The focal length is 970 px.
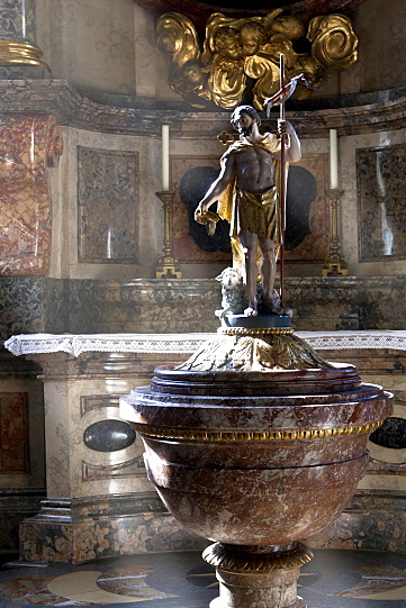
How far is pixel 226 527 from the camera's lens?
291 centimetres

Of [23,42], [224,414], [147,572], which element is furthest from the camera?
[23,42]

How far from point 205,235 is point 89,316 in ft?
3.04

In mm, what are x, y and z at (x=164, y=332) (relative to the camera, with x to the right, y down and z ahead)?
(-231, 172, 5886)

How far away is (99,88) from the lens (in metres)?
6.22

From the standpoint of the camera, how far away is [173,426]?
2.86 meters

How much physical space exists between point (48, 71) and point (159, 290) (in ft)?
4.55

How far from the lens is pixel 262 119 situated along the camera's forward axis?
5.96 metres

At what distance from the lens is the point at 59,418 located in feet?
16.5

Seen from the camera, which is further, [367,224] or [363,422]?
[367,224]

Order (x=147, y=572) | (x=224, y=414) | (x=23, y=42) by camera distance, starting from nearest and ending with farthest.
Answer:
(x=224, y=414), (x=147, y=572), (x=23, y=42)

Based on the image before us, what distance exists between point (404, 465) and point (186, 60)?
2.93 meters

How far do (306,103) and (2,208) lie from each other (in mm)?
2096

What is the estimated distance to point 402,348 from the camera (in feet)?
15.7

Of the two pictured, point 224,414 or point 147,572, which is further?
point 147,572

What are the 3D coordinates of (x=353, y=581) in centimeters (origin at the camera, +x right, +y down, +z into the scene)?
(70, 130, 441)

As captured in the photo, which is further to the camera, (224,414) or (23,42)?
(23,42)

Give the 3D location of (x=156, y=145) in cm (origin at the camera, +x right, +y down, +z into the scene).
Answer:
(-29, -99, 619)

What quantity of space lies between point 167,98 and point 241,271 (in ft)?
10.2

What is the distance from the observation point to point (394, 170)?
5.87 metres

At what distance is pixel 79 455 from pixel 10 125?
5.97 ft

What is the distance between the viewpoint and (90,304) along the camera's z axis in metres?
5.89

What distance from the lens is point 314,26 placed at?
20.3ft
